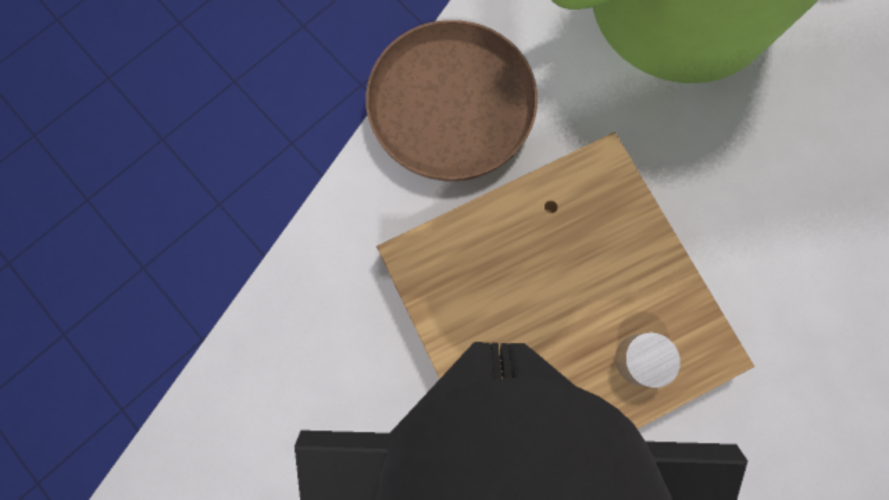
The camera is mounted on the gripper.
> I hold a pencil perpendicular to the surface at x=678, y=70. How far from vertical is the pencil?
Approximately 88 degrees
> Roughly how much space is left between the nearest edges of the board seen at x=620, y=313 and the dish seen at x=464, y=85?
Approximately 0.9 centimeters
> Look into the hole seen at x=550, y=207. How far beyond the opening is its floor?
Approximately 0.5 centimeters
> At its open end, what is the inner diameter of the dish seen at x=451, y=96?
Approximately 7.3 centimeters
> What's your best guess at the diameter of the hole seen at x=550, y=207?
Approximately 0.6 centimeters
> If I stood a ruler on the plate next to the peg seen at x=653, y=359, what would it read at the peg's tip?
Approximately 1.3 centimeters
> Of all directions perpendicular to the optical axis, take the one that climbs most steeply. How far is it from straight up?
Approximately 79 degrees
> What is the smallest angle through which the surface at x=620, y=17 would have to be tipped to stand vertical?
Approximately 1 degree
